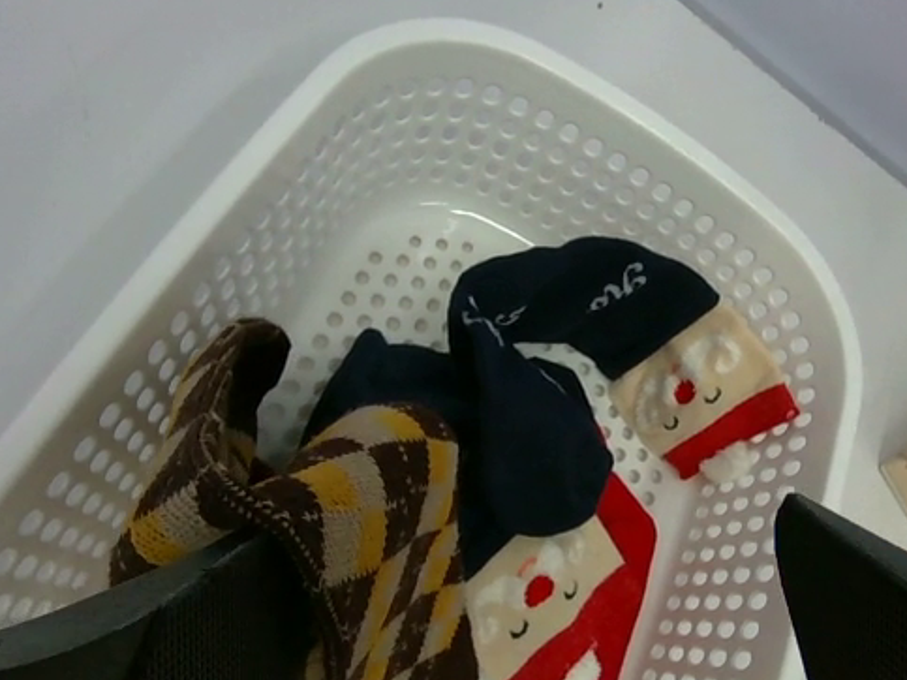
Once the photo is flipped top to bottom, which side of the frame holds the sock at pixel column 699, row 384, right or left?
right

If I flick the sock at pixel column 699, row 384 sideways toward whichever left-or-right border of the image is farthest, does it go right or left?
left

